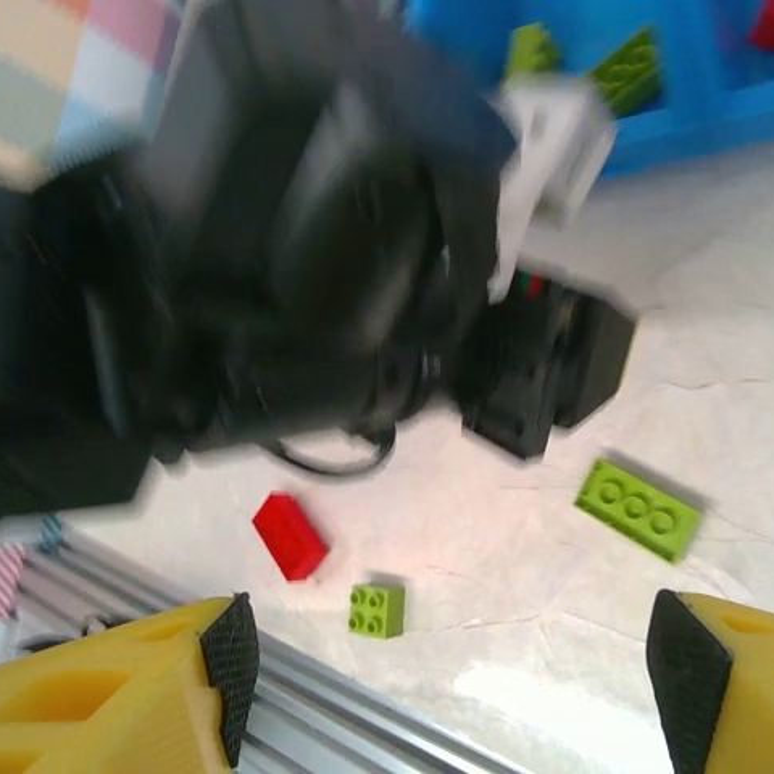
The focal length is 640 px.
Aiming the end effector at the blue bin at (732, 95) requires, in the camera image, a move up.
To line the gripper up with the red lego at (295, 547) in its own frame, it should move 4.3 inches left and 9.4 inches down.
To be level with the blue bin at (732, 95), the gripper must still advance 10.7 inches.
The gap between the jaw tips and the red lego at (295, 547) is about 15.7 inches.
